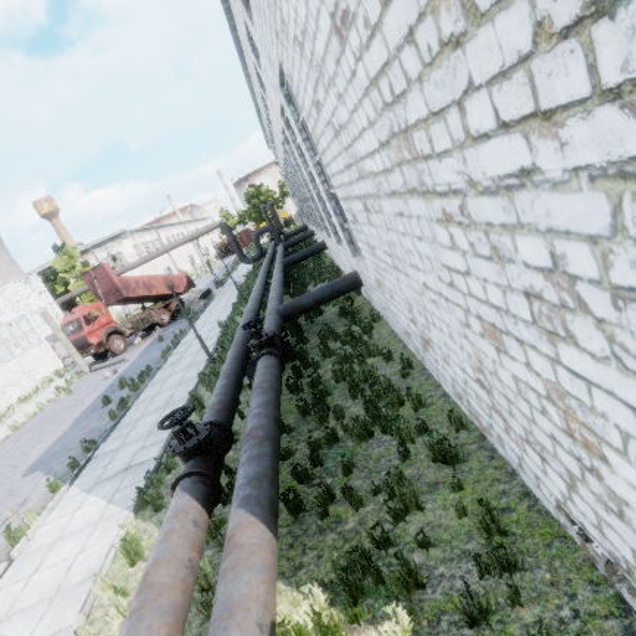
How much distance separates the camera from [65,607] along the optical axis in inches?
289

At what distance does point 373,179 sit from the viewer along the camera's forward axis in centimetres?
642

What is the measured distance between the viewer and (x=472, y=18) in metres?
2.38

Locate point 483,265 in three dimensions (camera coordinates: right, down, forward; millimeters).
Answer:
(1299, -403, 3692)

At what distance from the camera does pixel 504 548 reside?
4508mm

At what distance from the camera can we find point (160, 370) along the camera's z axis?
21.2m

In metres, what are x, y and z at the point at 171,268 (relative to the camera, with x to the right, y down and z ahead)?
(-23.69, -7.84, 77.02)

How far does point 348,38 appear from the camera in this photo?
465 centimetres

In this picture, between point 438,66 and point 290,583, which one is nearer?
point 438,66

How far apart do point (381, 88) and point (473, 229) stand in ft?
5.50

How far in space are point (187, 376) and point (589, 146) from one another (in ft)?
57.1

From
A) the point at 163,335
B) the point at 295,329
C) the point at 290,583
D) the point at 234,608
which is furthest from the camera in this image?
the point at 163,335

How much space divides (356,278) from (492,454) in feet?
31.9

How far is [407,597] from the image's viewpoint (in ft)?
15.6

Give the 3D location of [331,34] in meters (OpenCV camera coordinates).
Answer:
(0.14, -3.01, 5.24)

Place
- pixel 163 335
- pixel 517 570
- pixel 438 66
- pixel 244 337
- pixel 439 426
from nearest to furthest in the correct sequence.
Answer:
pixel 438 66 < pixel 517 570 < pixel 439 426 < pixel 244 337 < pixel 163 335

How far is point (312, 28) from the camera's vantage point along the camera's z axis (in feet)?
19.8

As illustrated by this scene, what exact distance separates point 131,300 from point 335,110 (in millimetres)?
31317

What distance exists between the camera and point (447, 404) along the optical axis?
792 cm

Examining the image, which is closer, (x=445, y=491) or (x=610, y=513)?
(x=610, y=513)

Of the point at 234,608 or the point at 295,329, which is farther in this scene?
the point at 295,329

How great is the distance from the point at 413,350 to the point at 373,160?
5.40 metres

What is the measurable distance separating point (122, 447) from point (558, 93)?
14.2 metres
